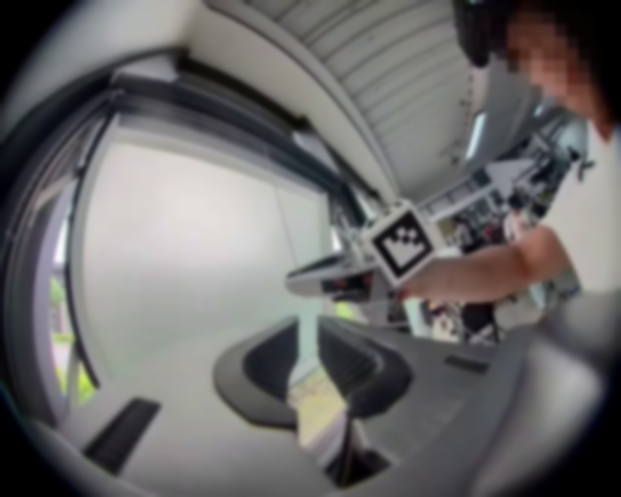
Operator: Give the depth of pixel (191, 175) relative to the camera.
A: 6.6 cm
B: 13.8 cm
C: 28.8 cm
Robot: C: 28.8 cm
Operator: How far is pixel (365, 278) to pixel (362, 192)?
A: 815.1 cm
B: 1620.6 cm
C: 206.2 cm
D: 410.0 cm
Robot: C: 206.2 cm
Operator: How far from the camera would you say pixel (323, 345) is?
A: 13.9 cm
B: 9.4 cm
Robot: B: 9.4 cm
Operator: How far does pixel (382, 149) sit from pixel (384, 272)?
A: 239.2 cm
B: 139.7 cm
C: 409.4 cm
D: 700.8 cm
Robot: A: 239.2 cm
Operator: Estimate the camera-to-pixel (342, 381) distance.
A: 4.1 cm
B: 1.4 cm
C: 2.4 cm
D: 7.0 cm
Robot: D: 7.0 cm
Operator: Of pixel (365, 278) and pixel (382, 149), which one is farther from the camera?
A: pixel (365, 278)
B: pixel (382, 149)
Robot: B: pixel (382, 149)
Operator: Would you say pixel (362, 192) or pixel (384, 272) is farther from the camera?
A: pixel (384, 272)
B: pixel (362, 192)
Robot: B: pixel (362, 192)
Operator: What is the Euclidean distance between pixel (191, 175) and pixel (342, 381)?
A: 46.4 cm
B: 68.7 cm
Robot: A: 46.4 cm
